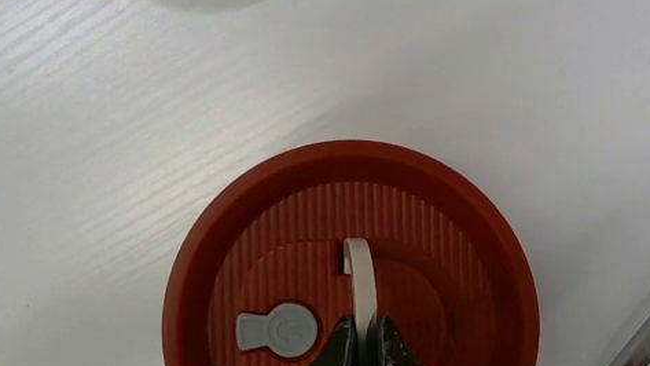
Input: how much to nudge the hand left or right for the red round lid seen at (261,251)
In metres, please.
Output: Left by 0.032 metres.
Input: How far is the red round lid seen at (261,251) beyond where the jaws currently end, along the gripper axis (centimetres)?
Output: 2.8 centimetres.
